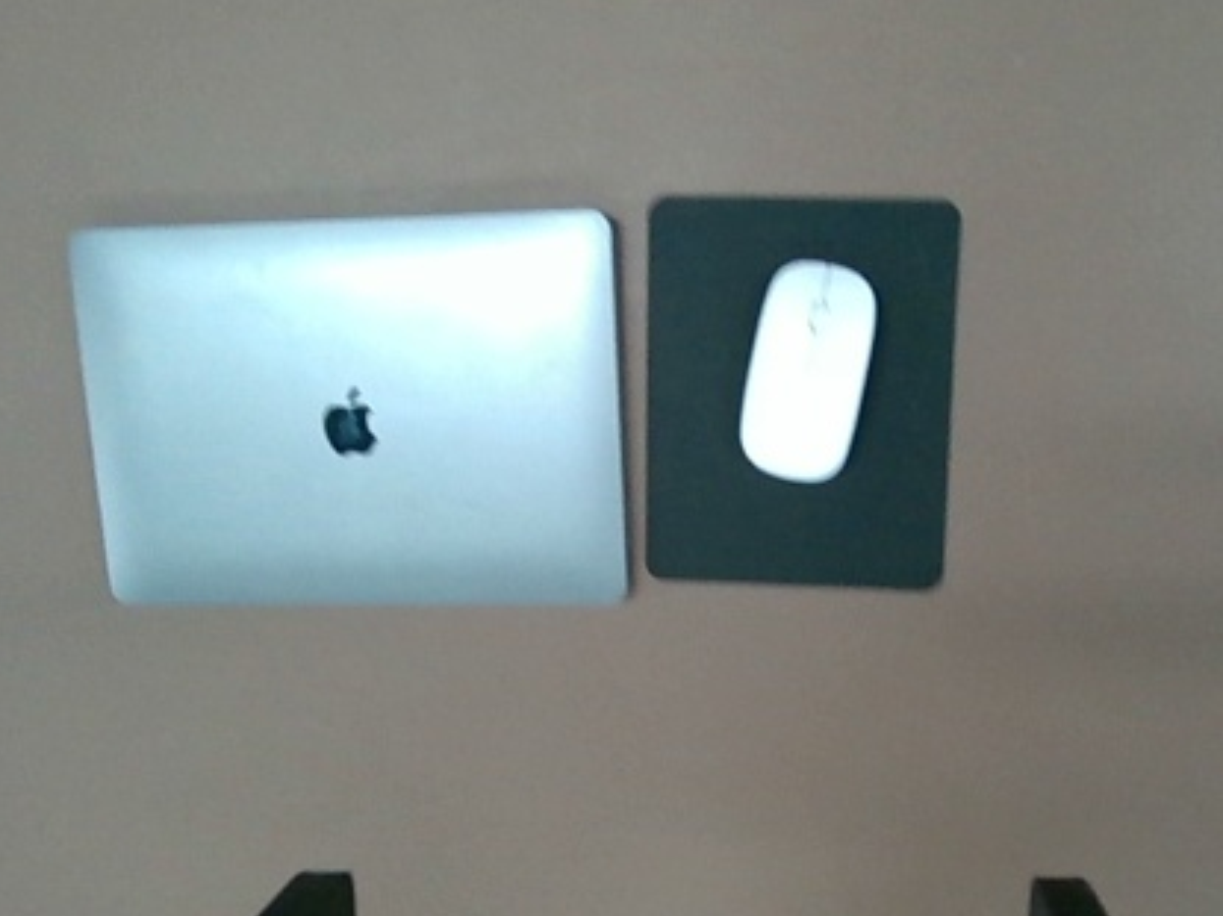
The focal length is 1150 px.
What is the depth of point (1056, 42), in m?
0.575
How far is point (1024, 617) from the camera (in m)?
0.625
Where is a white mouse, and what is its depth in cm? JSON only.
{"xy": [808, 360], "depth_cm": 59.6}
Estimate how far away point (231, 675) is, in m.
0.666
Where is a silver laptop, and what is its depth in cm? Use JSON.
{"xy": [363, 410], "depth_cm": 62.8}
